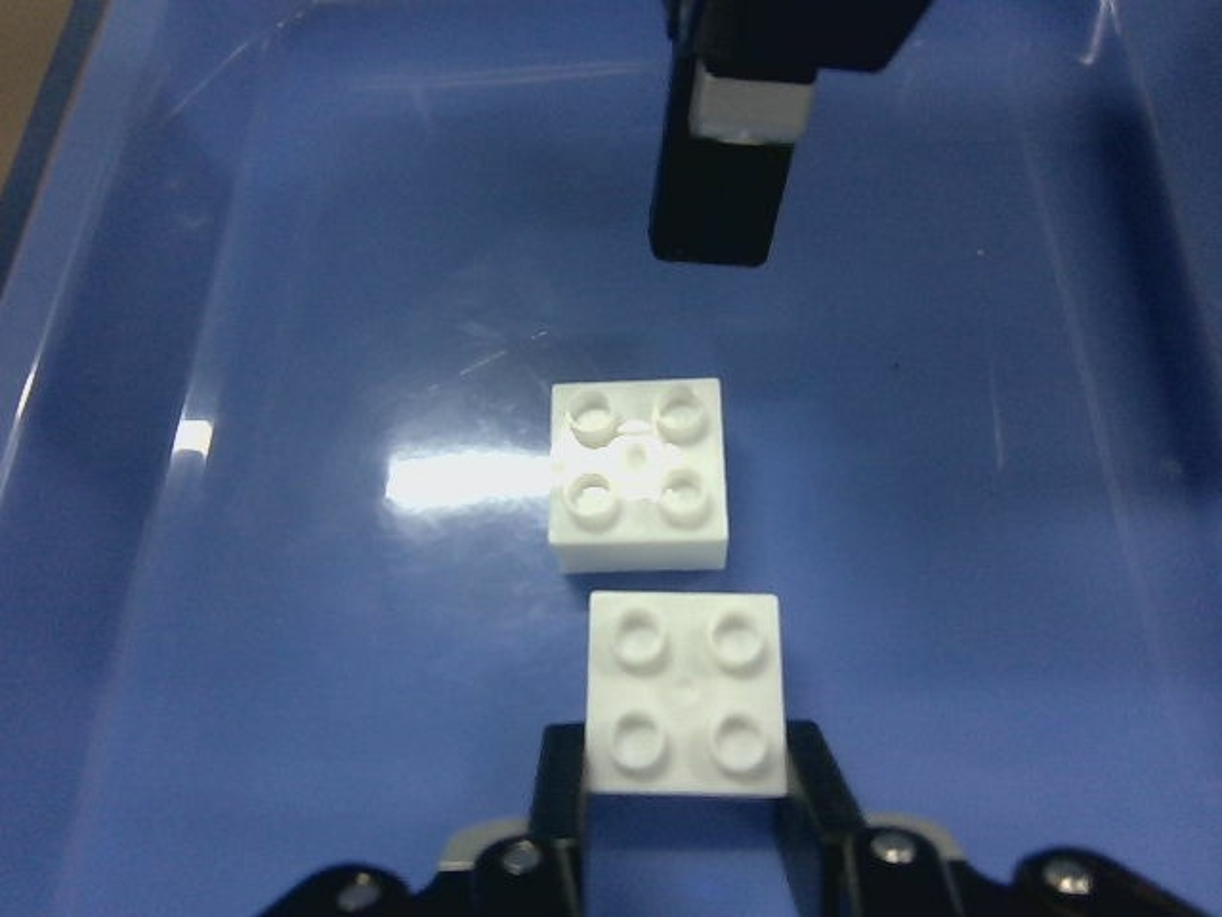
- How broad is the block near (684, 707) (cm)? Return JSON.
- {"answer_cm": 3.1}
